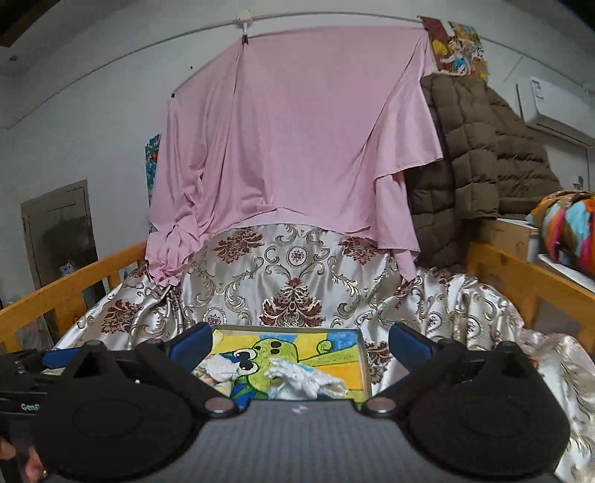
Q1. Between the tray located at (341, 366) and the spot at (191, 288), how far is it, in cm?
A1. 44.9

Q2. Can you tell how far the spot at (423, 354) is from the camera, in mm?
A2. 94

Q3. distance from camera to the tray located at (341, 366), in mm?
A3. 507

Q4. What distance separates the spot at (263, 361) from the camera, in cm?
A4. 53.2

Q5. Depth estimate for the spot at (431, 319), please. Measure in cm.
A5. 54.1

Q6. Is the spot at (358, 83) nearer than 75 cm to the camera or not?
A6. No.

